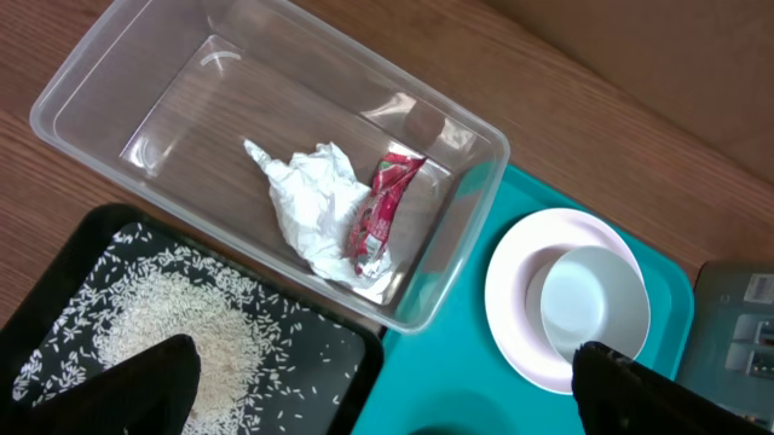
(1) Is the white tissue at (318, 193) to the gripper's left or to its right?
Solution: left
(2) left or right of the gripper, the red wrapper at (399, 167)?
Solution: right
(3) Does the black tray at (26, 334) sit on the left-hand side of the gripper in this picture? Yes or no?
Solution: Yes
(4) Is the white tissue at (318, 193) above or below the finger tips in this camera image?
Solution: Above
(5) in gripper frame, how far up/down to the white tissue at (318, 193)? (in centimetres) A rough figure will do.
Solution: 6 down
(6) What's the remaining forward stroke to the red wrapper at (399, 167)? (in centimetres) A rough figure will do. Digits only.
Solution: 31
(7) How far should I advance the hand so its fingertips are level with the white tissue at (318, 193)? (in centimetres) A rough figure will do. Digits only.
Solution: 25
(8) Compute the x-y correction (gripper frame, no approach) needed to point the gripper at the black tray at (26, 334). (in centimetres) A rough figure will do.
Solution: 29 left and 15 down
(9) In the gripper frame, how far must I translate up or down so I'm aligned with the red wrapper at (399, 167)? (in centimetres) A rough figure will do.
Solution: 6 down
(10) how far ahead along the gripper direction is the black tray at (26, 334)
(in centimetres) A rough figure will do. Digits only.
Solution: 17
